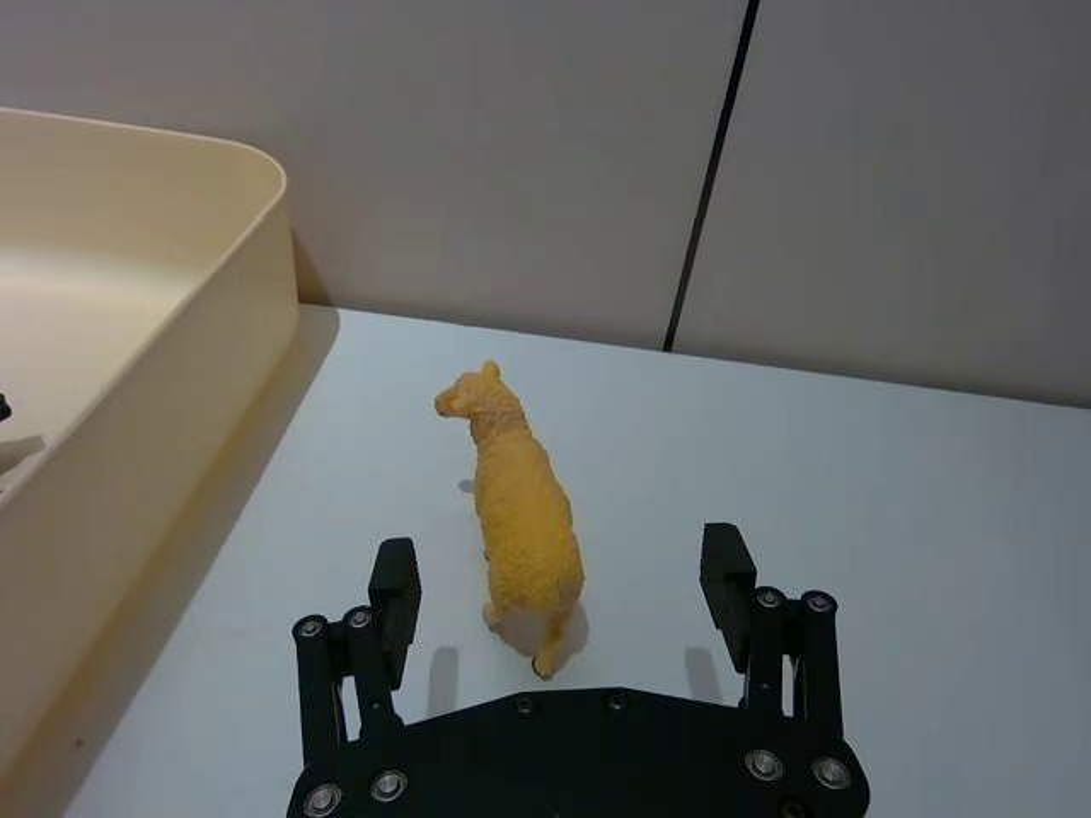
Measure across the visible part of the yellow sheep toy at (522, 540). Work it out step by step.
True span ≈ 10.3 cm
Opposite edges: (481, 366), (554, 670)
Span in the image = √((554 − 481)² + (670 − 366)²) = 313 px
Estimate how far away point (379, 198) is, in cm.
32.2
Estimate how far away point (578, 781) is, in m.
0.10
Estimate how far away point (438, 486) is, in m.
0.27
